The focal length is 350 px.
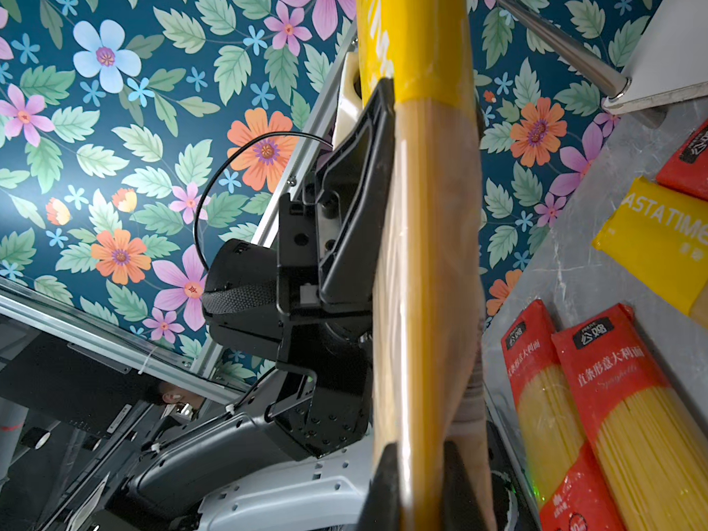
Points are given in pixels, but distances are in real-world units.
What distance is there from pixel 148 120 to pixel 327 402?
523 mm

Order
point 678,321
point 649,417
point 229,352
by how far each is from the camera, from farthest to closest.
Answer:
point 229,352 > point 678,321 > point 649,417

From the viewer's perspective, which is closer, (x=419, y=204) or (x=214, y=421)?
(x=419, y=204)

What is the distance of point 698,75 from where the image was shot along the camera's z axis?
0.263m

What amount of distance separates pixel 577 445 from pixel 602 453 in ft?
0.090

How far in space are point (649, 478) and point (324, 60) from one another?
59.0 cm

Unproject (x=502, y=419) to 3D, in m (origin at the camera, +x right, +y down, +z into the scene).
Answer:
(0.192, 0.186, 0.420)

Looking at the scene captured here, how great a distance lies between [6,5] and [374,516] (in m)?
0.765

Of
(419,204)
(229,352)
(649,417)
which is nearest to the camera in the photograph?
(419,204)

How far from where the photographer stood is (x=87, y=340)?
66.1 centimetres

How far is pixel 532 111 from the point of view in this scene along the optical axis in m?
0.529

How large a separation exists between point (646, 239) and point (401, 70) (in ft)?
1.136

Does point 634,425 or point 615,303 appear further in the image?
point 615,303

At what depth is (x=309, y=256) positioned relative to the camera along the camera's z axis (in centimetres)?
18.4

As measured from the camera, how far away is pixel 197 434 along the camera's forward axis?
32.6 cm

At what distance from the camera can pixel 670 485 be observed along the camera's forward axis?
0.193 m

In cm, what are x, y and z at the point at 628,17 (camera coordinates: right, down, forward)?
(43.1, -36.9, 47.3)

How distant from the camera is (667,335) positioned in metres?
0.261

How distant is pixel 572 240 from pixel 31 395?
3.089ft

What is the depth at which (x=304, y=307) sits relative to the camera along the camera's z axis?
174 millimetres

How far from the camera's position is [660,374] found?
9.49 inches

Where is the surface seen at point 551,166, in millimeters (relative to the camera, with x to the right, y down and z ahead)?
(343, -161, 549)

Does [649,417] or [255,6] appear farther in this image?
[255,6]
